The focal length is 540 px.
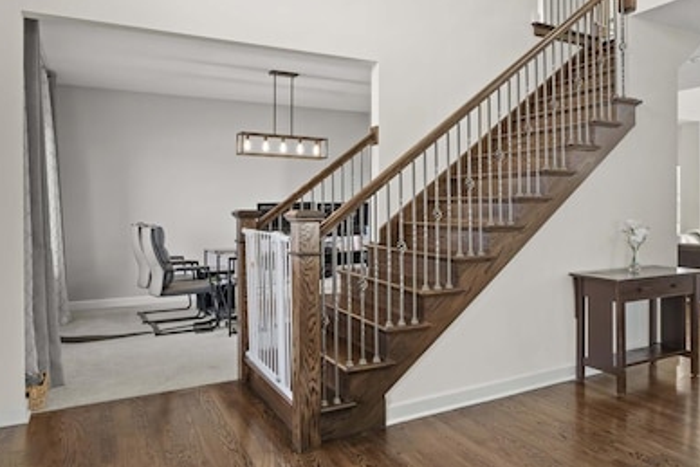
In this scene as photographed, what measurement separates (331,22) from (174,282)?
3.28 meters

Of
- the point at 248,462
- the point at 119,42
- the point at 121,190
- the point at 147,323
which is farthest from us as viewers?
the point at 121,190

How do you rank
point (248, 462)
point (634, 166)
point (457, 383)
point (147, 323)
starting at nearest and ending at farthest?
point (248, 462) < point (457, 383) < point (634, 166) < point (147, 323)

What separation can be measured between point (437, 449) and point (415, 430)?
0.89ft

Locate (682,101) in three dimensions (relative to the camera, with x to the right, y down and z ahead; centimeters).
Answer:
(671, -266, 1033)

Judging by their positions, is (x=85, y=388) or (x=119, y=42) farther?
(x=119, y=42)

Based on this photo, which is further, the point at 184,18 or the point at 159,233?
the point at 159,233

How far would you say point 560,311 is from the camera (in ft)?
12.2

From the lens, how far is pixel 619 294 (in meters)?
3.42

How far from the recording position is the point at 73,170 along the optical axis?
6985 millimetres

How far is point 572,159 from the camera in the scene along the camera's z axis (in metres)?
3.73

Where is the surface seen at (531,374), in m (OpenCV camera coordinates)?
(1.24, 0.95, 3.65)

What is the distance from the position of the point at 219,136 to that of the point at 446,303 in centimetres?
543

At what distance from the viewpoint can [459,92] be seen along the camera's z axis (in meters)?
4.50

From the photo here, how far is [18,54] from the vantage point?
320cm

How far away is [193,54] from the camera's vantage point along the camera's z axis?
5334mm

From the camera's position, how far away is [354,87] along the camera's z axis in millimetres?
6775

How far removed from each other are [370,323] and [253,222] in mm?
1287

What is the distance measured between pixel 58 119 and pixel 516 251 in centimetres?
602

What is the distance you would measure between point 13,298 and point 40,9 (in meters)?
1.70

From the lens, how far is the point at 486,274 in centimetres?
335

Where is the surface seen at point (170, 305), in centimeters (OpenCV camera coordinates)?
(-229, 91, 711)
